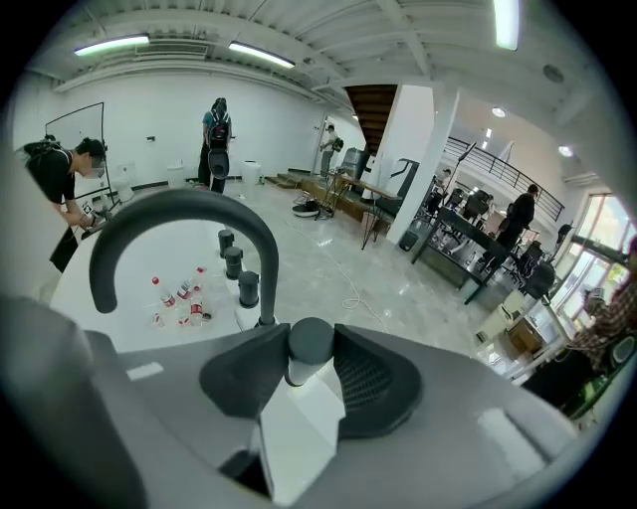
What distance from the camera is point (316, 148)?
181.40 inches

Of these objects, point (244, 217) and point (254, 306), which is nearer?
point (244, 217)

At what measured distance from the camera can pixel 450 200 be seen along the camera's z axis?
3.045 metres

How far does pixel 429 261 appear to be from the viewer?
2151 mm

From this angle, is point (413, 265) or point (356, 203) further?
point (356, 203)

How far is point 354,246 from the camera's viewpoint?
2.001 m

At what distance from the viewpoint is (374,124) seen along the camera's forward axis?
3.110 metres

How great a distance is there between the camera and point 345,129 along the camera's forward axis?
4.616 metres

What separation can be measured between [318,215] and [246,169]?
2.410 m

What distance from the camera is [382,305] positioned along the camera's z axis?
48.39 inches

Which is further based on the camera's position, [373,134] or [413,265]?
[373,134]

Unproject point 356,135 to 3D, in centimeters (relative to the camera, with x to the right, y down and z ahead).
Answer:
(167.9, -463.1, 504.7)

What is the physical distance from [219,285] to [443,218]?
233.2cm

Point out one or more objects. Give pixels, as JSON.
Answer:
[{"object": "faucet", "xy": [179, 211]}]

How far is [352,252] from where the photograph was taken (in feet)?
6.094

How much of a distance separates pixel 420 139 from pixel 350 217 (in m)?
2.642

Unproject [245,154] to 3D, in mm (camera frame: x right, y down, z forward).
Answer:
(-1872, -2611, 3447)

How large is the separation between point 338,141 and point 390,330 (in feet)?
16.688
